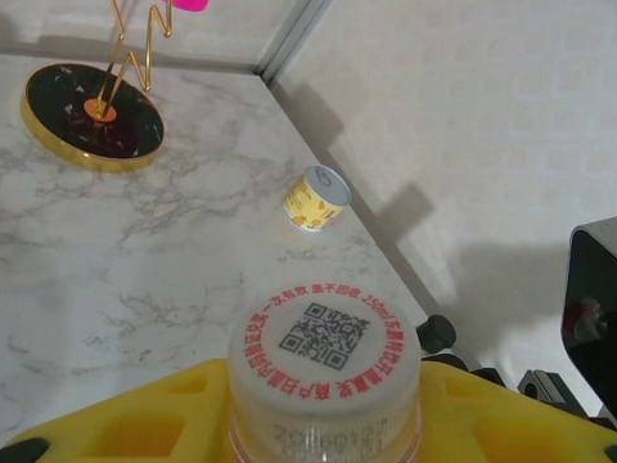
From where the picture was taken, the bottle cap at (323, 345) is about 7.9cm away.
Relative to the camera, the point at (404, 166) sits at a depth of 79.4cm.
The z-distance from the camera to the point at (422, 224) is 79.1cm.
